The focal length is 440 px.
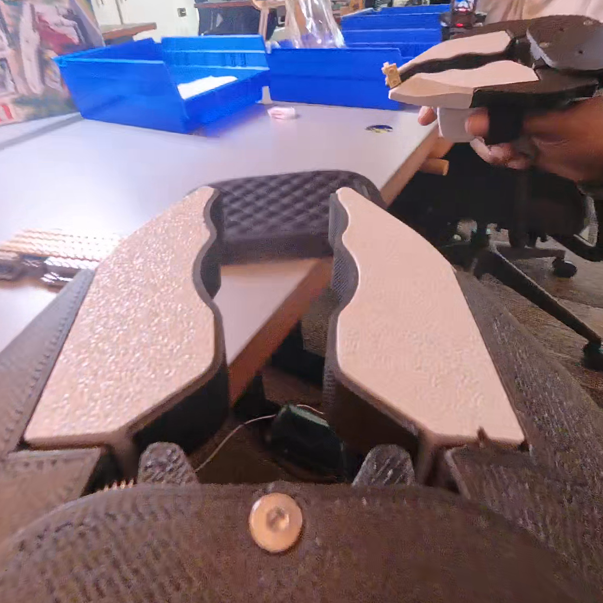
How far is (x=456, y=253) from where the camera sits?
1.267 metres

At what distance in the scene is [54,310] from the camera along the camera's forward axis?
82 millimetres

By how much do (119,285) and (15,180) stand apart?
54.2cm

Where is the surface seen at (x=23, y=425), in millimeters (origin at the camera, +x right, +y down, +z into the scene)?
(-41, 17, 66)

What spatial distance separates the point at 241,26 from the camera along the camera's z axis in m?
3.320

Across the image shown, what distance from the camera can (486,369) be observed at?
0.255ft

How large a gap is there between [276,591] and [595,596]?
3.3 centimetres

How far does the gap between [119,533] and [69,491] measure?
12mm

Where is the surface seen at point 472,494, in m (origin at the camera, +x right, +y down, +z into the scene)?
(0.022, 0.023, 0.063)

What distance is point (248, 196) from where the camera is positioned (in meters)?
0.376

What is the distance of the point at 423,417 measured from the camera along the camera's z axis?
70 mm

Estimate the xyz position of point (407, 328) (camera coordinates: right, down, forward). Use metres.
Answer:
(0.019, 0.004, 0.083)

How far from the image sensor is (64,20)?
646 mm

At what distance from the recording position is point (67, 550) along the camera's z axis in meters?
0.052

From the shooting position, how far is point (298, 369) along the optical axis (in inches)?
48.07

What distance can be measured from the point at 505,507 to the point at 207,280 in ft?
0.214
